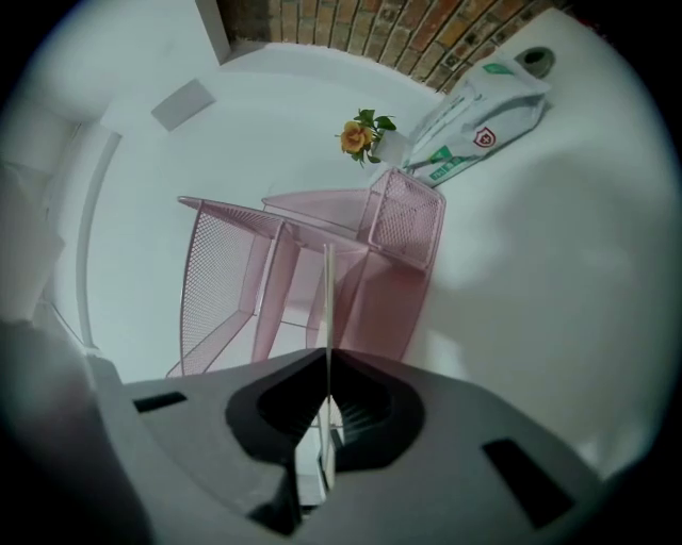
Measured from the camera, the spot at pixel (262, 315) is 0.140 metres away.
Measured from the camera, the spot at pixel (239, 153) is 0.414 metres away.
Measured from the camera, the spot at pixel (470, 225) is 0.124 metres away.
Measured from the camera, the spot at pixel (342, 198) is 0.243 metres away.
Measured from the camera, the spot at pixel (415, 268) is 0.163 metres away.
